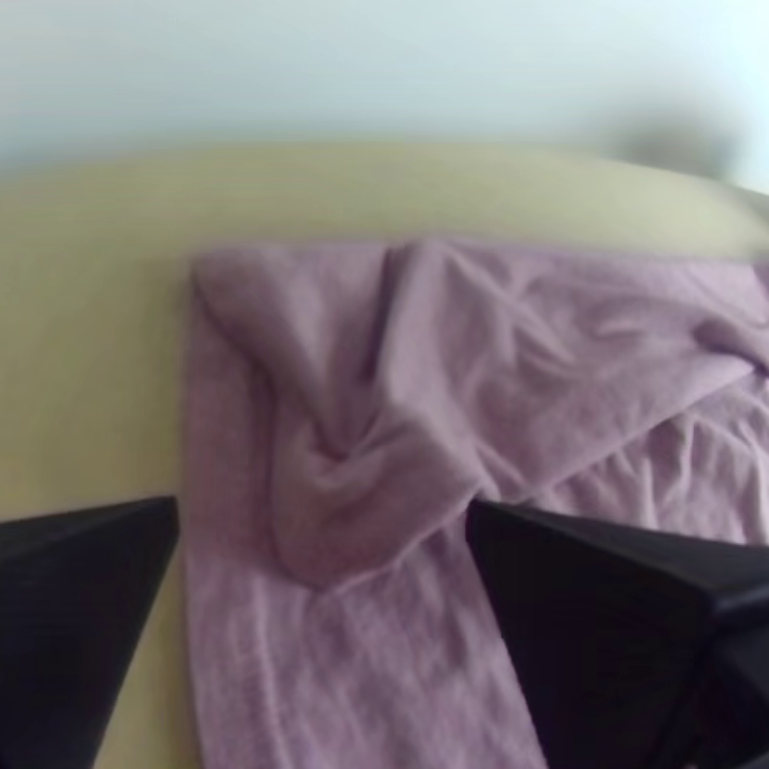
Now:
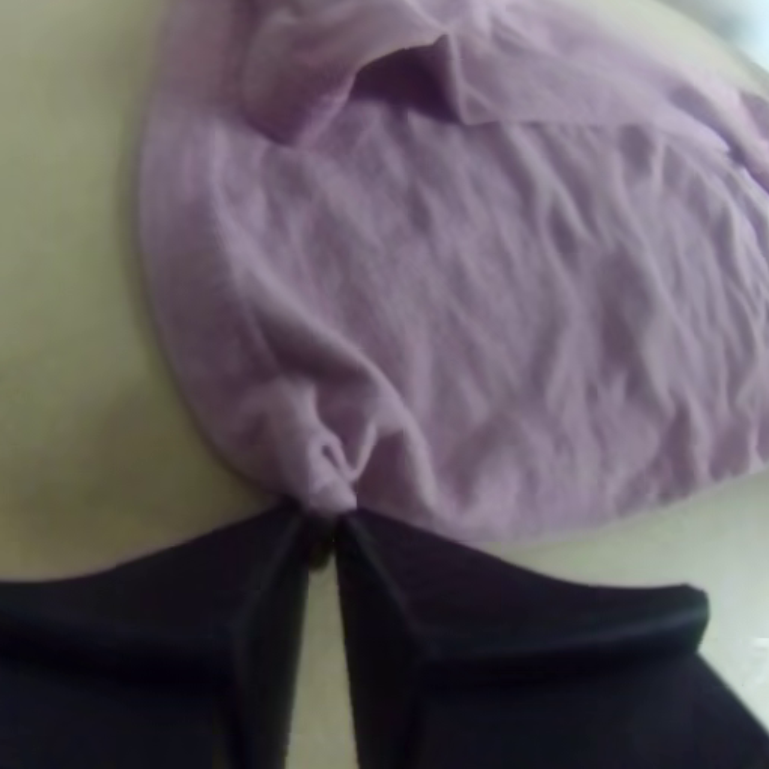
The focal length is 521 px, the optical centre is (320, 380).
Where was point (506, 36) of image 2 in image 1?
[532, 360]
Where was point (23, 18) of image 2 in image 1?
[31, 399]
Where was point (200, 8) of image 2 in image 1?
[214, 392]
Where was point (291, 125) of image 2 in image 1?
[330, 581]
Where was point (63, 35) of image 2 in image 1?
[78, 436]
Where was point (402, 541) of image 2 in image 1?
on the gripper
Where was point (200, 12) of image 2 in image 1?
[215, 399]
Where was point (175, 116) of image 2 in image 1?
[213, 567]
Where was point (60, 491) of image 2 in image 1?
out of view
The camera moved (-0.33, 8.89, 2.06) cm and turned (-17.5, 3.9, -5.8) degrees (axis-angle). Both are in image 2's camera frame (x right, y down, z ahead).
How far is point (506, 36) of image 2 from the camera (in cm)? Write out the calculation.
Same point in image 1: (532, 360)
Lens distortion: too large to triangulate
Estimated depth ≈ 18.4 cm
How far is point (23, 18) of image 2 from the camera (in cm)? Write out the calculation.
Same point in image 1: (31, 399)
Lens distortion: too large to triangulate
Estimated depth ≈ 14.8 cm
